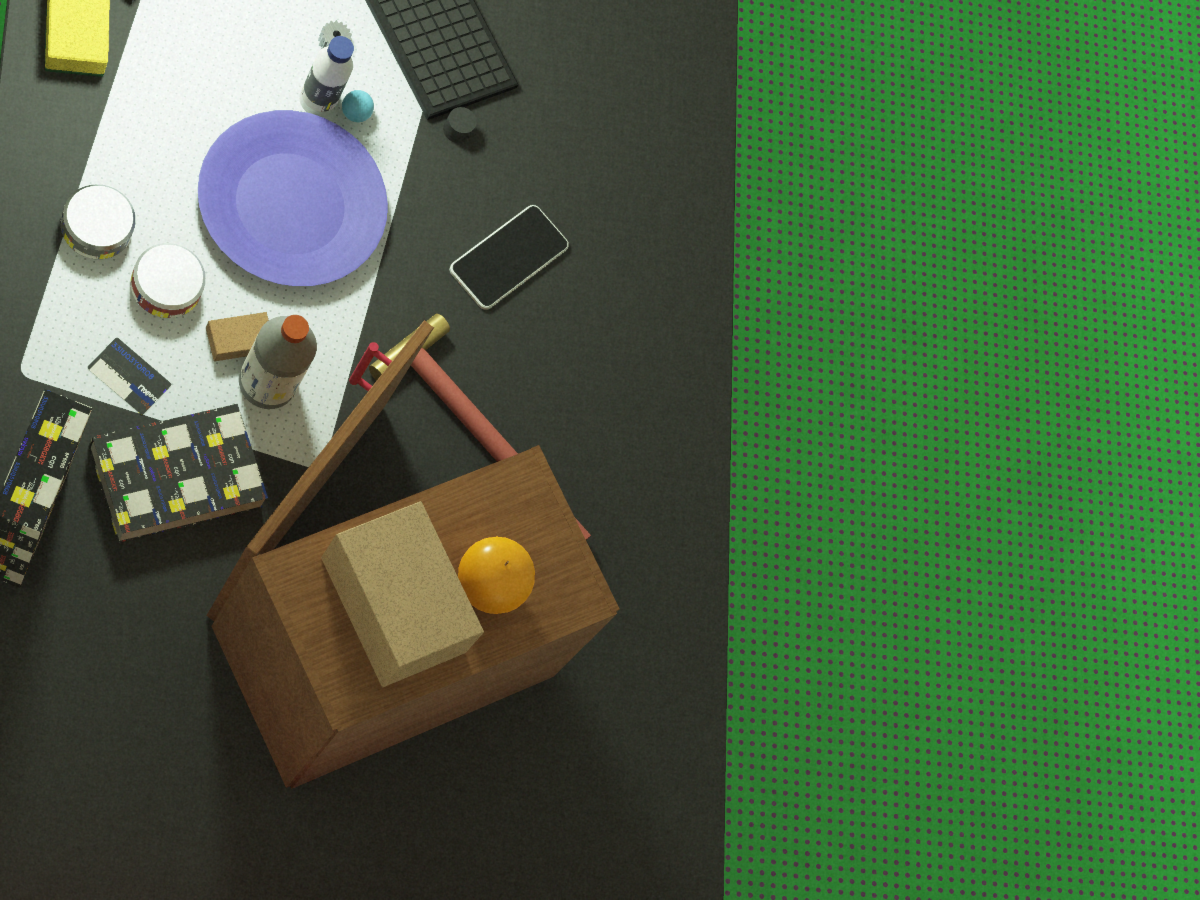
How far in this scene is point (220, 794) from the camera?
11.041 feet

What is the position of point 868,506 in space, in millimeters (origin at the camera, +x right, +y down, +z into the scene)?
(402, 85, 4483)

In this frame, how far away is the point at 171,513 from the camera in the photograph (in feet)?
11.23

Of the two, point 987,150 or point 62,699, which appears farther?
point 987,150

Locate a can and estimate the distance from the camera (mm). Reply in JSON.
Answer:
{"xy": [168, 280], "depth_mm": 3519}

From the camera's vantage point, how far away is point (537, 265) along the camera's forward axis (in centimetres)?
369.5

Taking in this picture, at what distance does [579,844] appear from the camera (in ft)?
11.37

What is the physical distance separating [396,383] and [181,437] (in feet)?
0.84

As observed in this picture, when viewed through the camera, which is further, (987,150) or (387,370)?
(987,150)

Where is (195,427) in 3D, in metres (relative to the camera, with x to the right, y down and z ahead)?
(-0.468, -0.026, 3.467)

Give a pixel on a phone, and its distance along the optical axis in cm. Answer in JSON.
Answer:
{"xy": [509, 257], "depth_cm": 368.7}

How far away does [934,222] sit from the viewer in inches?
184.45

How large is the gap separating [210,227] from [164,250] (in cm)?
7.0

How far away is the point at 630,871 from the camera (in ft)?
11.39

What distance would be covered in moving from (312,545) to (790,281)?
1.53 metres

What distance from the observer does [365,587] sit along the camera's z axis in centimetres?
313.2

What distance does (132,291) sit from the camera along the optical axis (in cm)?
353.0

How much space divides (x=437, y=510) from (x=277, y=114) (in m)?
0.64

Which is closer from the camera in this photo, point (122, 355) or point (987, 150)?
point (122, 355)
